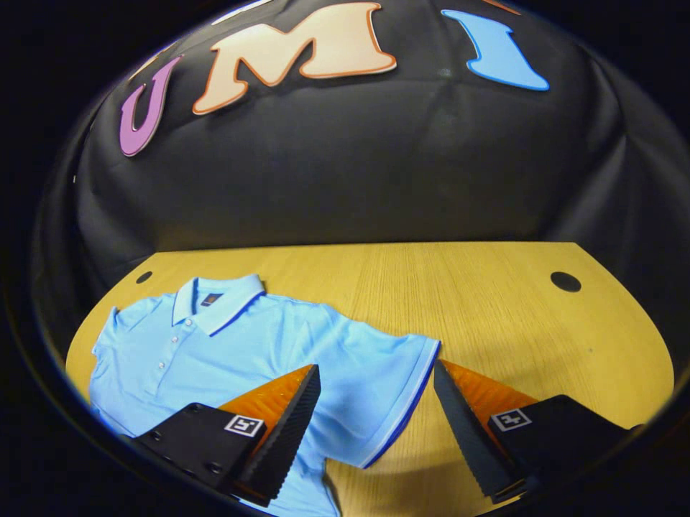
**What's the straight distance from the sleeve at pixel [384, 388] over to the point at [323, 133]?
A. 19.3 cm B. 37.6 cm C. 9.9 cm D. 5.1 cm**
B

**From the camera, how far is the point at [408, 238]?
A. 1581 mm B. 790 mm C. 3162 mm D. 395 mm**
D

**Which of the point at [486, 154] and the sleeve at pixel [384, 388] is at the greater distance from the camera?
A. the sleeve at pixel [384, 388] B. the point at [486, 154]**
B

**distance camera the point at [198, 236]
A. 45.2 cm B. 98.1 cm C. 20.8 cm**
A

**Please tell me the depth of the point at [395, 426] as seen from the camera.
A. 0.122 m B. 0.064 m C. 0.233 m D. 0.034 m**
A

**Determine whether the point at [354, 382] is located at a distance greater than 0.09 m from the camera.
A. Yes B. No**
A

